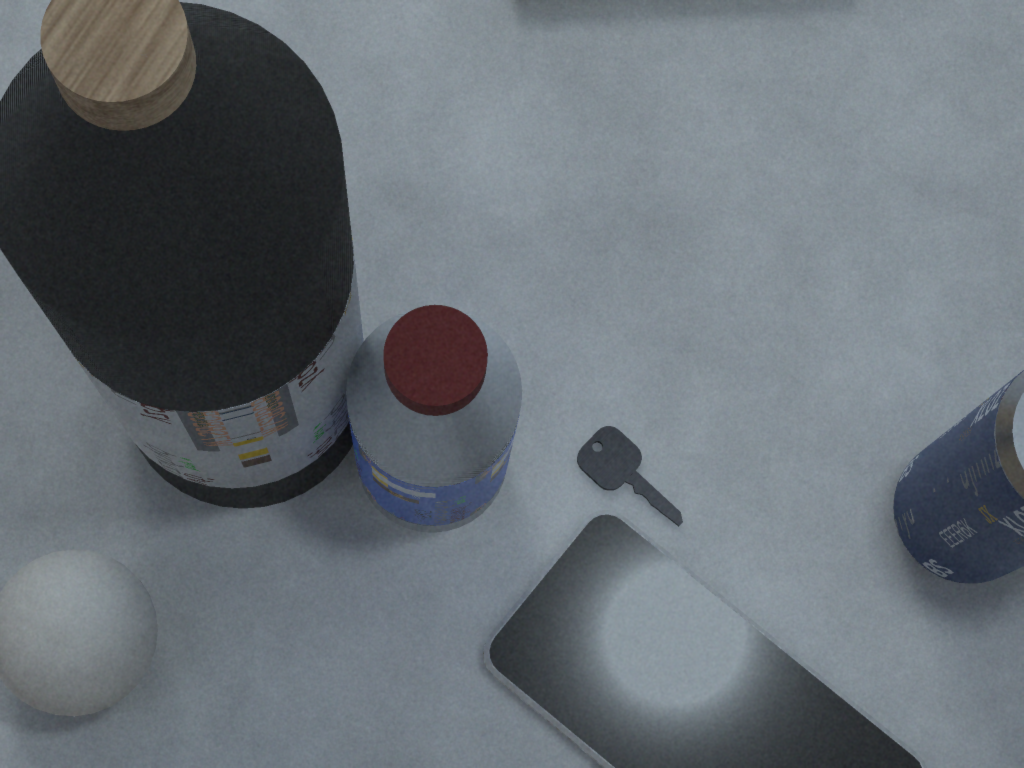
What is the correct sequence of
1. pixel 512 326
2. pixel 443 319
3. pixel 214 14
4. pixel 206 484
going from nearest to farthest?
pixel 214 14
pixel 443 319
pixel 206 484
pixel 512 326

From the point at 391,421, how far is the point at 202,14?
0.514ft

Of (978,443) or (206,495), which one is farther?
(206,495)

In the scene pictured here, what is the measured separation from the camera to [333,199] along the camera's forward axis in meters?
0.465

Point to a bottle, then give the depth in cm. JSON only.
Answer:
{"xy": [433, 416], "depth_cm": 56.1}

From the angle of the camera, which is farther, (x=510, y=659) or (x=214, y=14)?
(x=510, y=659)

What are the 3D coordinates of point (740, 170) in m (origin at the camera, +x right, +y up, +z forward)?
(0.087, 0.081, 0.723)

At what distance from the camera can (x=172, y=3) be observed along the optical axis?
0.394 m

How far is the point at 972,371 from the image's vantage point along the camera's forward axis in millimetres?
708

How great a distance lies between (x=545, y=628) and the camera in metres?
0.670

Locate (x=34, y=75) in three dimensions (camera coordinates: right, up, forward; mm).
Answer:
(-111, 72, 442)

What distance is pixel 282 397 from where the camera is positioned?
54.6 centimetres

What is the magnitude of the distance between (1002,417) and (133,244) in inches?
10.68

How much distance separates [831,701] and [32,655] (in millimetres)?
273

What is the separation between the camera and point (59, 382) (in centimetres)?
69.1

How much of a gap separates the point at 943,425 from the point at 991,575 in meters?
0.065

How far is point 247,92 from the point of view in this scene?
1.422ft

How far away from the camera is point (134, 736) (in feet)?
2.173
